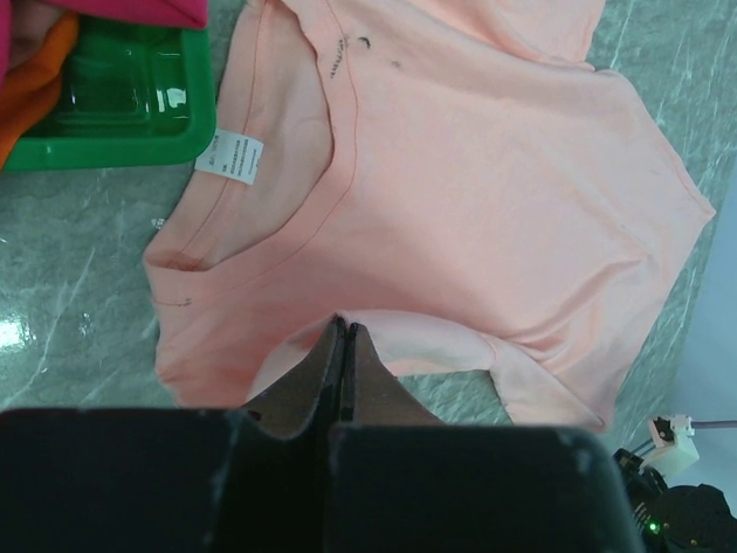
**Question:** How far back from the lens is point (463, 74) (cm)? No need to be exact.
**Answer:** 34

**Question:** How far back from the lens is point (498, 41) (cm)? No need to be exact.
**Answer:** 35

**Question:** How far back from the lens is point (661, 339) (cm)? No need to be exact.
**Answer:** 69

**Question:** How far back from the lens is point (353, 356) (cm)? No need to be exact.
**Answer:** 11

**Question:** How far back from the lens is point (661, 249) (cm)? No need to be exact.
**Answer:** 60

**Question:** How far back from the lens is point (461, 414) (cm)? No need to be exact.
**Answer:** 45

